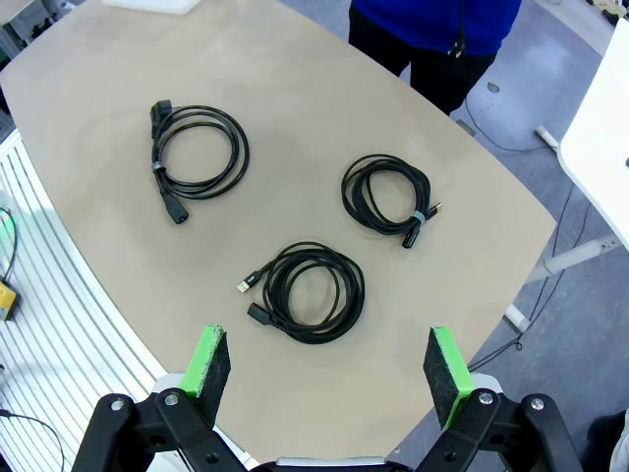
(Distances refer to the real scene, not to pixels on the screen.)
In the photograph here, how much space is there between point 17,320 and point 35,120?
1.409 feet

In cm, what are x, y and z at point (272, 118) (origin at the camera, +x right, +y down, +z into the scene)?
(-6.8, -20.3, 54.9)

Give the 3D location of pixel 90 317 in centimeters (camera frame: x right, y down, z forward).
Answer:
(-43.2, 14.1, 58.2)

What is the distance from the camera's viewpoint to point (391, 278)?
48.5 centimetres

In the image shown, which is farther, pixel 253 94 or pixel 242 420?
pixel 253 94

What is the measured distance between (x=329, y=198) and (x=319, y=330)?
0.625 ft

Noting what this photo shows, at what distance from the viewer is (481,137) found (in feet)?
5.277

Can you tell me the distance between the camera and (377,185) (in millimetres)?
524

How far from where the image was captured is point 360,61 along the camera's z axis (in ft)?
1.950

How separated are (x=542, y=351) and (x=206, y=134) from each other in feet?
5.063

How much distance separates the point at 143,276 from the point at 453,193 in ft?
1.584

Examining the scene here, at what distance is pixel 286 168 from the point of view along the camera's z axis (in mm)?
524

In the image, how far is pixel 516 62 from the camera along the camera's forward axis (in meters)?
1.796

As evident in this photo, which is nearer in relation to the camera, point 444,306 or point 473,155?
point 444,306

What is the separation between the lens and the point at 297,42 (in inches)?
23.73

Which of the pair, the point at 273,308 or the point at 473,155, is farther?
the point at 473,155

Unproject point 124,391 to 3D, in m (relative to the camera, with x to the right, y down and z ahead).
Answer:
(-0.350, 0.272, 0.549)

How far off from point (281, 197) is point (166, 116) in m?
0.235

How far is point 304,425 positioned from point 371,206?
319mm

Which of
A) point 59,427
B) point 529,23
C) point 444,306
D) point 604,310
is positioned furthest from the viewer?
point 529,23

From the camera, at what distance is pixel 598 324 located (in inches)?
52.57

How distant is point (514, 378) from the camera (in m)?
1.265

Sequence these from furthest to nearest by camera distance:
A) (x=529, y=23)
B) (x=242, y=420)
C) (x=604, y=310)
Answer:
(x=529, y=23)
(x=604, y=310)
(x=242, y=420)
